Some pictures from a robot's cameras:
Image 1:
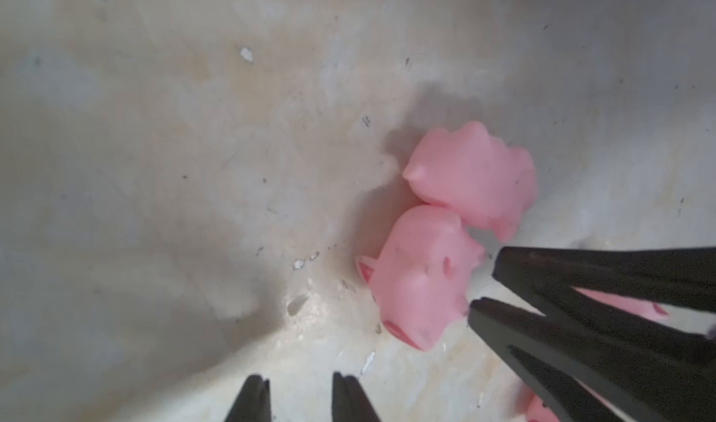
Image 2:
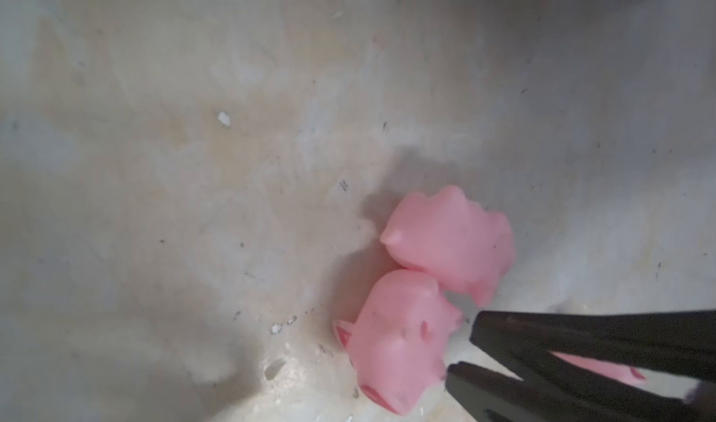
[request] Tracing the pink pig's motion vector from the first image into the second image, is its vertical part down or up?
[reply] down
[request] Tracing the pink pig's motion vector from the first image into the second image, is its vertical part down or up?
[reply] down
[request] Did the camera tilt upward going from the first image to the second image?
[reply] yes
